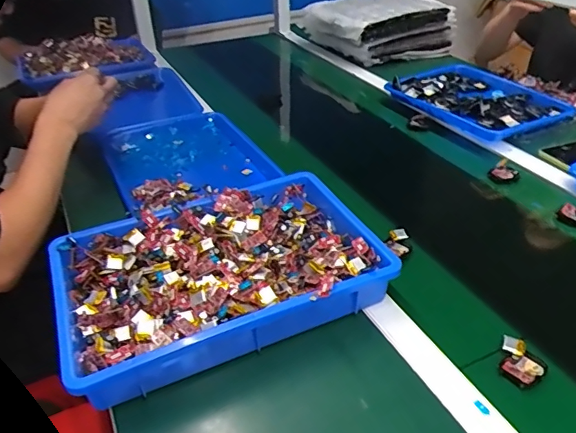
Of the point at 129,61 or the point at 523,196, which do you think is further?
the point at 129,61

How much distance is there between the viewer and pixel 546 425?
1.612 feet

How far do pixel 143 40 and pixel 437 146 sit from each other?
1052 mm

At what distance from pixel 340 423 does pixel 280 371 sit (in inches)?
3.43

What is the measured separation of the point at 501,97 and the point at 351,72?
34.8cm

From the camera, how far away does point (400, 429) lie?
45.5cm

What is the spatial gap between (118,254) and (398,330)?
14.02 inches

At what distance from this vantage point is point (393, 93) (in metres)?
1.054

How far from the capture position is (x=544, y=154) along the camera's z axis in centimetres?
85.7

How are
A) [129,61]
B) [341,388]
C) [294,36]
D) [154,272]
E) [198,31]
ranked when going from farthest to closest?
[198,31] > [294,36] > [129,61] > [154,272] > [341,388]

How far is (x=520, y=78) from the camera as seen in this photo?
3.444 ft

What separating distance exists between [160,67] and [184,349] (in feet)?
3.052

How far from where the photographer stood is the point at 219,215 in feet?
2.107

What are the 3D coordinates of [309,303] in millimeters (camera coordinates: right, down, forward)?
(23, 92, 517)

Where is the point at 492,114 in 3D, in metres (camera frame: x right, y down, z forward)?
(0.390, -0.195, 0.937)

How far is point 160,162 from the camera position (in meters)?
0.875

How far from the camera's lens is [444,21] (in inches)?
49.13

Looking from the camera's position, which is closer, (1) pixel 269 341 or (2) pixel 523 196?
(1) pixel 269 341

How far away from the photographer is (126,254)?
0.624 meters

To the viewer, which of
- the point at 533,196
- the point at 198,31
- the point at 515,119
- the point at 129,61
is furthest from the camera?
the point at 198,31

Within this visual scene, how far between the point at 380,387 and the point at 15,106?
2.971ft

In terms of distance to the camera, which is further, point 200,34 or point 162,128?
point 200,34

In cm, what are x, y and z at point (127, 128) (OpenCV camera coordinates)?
(-30.3, -16.5, 92.5)
